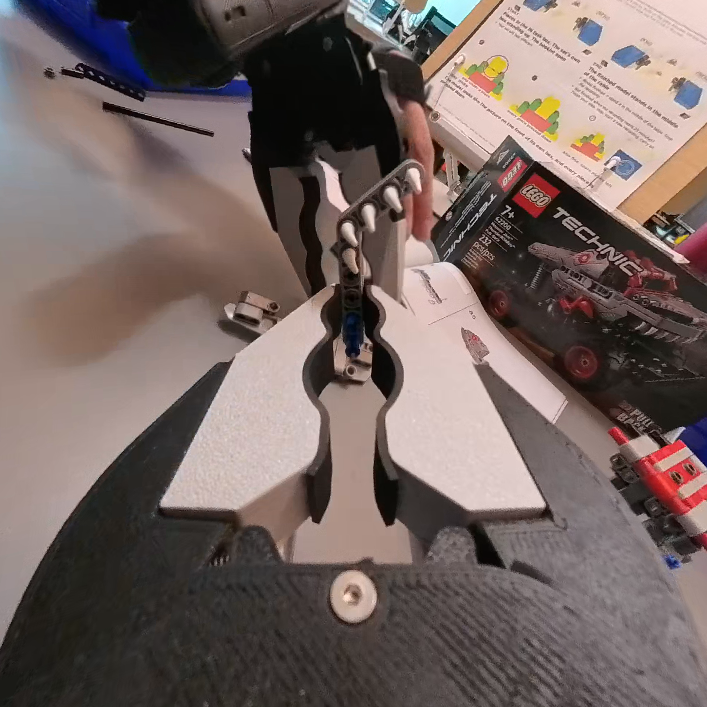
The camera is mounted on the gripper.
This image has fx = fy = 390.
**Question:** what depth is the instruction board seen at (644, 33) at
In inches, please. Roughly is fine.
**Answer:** 17 inches

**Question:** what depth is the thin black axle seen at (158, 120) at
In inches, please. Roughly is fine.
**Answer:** 13 inches

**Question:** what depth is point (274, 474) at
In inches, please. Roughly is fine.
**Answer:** 3 inches

